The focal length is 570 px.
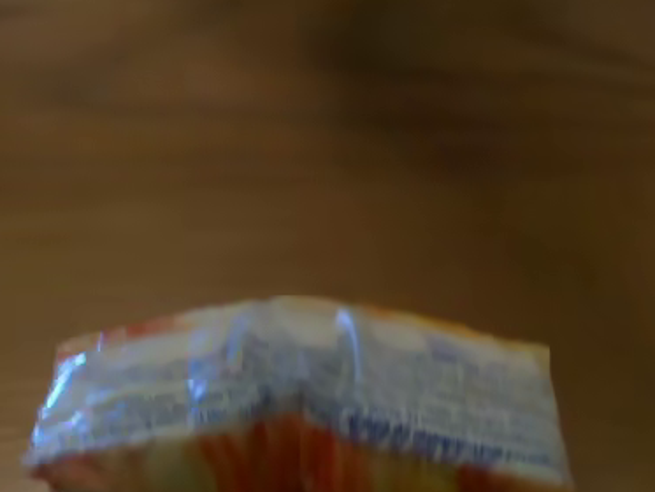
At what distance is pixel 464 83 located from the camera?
288 mm

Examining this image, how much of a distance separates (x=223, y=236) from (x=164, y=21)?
0.350 ft

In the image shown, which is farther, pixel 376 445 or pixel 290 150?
pixel 290 150

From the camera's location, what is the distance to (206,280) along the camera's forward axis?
0.268m

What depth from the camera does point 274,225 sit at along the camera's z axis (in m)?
0.274

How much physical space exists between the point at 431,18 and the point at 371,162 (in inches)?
3.05

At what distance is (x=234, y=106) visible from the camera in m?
0.274

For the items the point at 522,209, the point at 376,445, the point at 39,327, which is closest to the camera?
the point at 376,445

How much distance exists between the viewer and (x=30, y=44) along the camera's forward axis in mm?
265

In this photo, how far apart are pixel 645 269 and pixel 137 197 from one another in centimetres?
25.3

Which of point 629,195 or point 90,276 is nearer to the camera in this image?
point 90,276

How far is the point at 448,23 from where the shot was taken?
11.37 inches

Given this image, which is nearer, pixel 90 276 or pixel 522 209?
pixel 90 276

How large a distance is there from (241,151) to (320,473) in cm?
22.3

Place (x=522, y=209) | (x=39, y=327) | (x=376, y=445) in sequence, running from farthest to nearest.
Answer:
1. (x=522, y=209)
2. (x=39, y=327)
3. (x=376, y=445)

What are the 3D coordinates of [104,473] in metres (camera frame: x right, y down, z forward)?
(-0.027, 0.027, 0.065)

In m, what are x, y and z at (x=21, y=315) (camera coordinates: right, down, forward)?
(-0.144, 0.033, 0.257)

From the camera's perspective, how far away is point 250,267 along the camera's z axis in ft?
0.889

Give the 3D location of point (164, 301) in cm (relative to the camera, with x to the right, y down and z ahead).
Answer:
(-7.8, 2.6, 26.5)

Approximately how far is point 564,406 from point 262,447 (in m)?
0.258

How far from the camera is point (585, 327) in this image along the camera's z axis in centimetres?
28.9

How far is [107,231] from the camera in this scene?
264 mm

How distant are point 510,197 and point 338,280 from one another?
9.5cm
